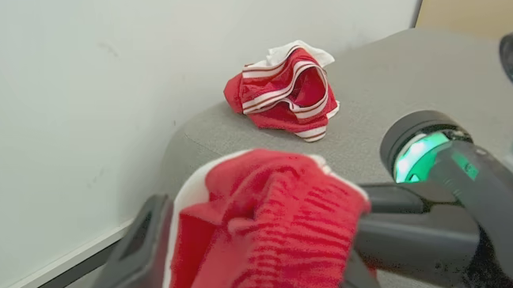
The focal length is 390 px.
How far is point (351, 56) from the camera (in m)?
0.86
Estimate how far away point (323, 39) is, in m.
1.11
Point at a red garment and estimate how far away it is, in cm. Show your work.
Position in the image: (279, 91)
Edges: (243, 69), (337, 108)
Size in the image = √((337 - 243)² + (108 - 69)²) = 102 px
Physical size ≈ 15.1 cm
Distance = focal length · physical size / size in the image = 390 · 15.1 / 102 = 57.7 cm
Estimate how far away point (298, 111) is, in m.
0.55
